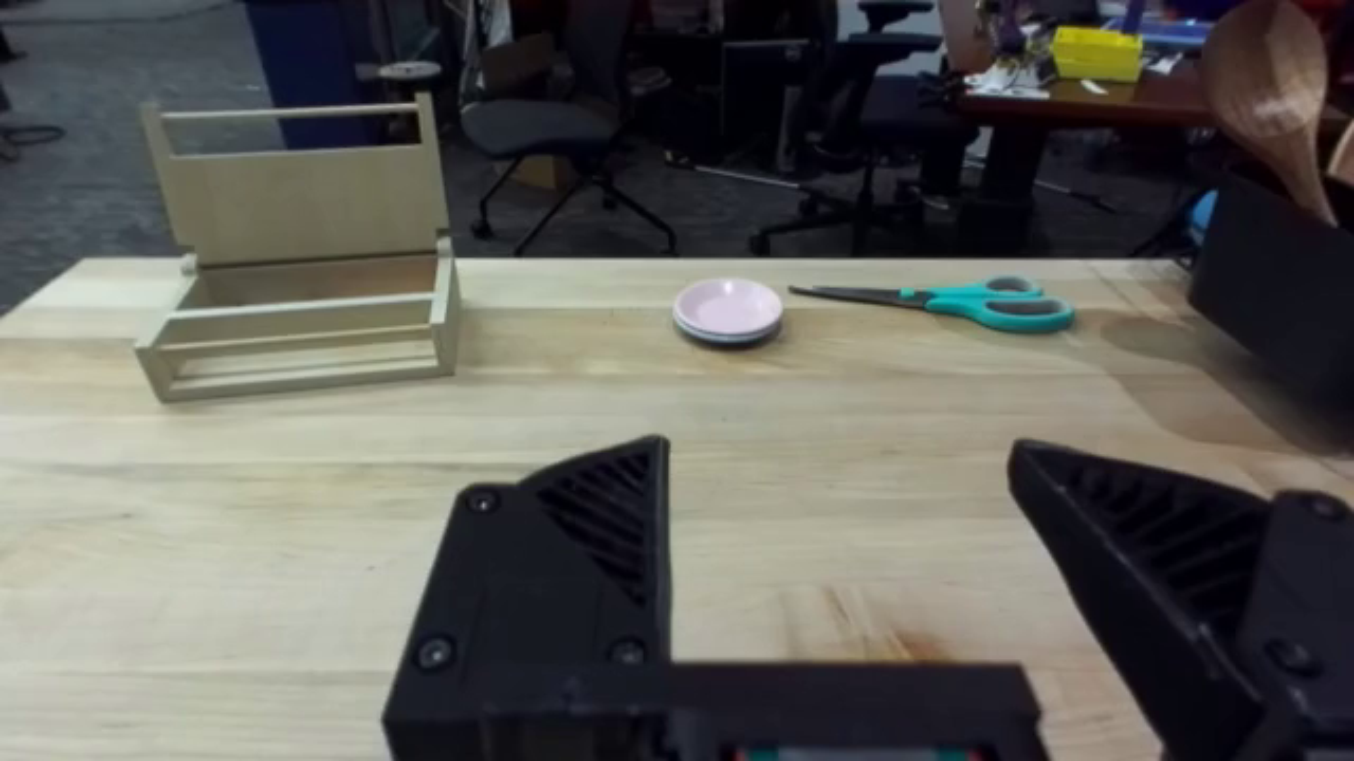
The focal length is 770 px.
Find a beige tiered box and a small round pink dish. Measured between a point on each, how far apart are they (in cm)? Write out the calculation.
Beige tiered box: at (318, 303), depth ≈ 52.0 cm
Small round pink dish: at (730, 305), depth ≈ 58.9 cm
Gap across the image ≈ 28.4 cm
Depth gap = 58.9 − 52.0 = 6.9 cm
Straight-line distance = √(gap across the image² + depth gap²) = √(28.4² + 6.9²) = 29.2 cm
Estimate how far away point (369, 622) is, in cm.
35.7
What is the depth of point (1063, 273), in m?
0.65
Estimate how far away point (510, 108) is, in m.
2.60
